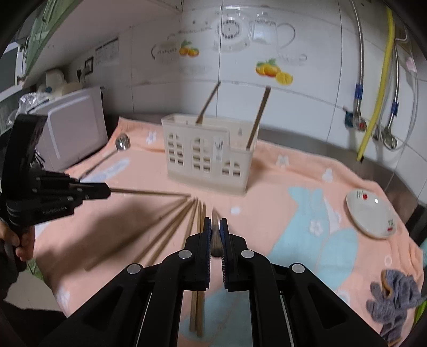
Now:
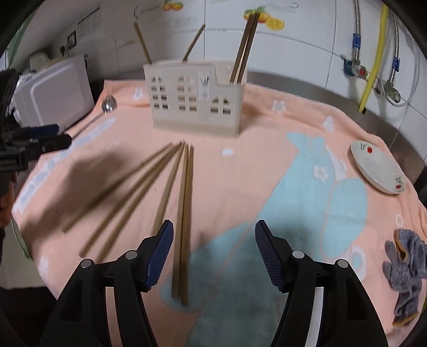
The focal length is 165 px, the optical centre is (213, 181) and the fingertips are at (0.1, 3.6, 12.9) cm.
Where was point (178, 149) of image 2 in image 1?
[192, 206]
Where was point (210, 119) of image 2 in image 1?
[221, 179]
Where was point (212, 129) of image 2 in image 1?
[222, 187]
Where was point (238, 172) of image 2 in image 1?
[244, 230]
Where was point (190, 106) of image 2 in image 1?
[204, 165]
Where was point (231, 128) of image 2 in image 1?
[239, 187]
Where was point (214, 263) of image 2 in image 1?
[223, 306]
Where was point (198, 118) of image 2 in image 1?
[210, 177]
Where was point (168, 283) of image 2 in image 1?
[186, 320]
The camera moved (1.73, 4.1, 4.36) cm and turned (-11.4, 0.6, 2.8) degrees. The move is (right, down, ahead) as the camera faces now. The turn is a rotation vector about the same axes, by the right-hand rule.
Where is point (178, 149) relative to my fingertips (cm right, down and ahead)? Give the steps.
Same point in image 1: (192, 206)
Lens distortion: small
Without the rotation = (192, 206) rotated by (11.4, -0.6, -2.8) degrees = (191, 174)
Shift in y = 174 - 149 = 25 px
Pixels from centre = 174 - 181 = -7 px
Depth = (focal length * move down - pixels from centre * move ahead) / shift = (165 * 4.1 - (-7) * 4.36) / 25 = (676.5 - (-30.52)) / 25 = 707.02 / 25 = 28.3 cm
Right of the camera ~ -6.1 cm
Down from the camera ~ -5.7 cm
Offset = (right, down, depth) - fingertips = (-6.1, -5.7, 28.3) - (0.1, 3.6, 12.9) = (-6.2, -9.3, 15.4) cm
If I closed now, would that point be between the fingertips? no
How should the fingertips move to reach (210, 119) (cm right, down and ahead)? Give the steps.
Same point in image 1: (221, 179)
Lens distortion: too large to triangulate
Estimated depth ~ 28.8 cm
Right of the camera ~ -0.5 cm
Down from the camera ~ -11.4 cm
Offset = (right, down, depth) - fingertips = (-0.5, -11.4, 28.8) - (0.1, 3.6, 12.9) = (-0.6, -15.0, 15.9) cm
If I closed now, would that point be between the fingertips? no
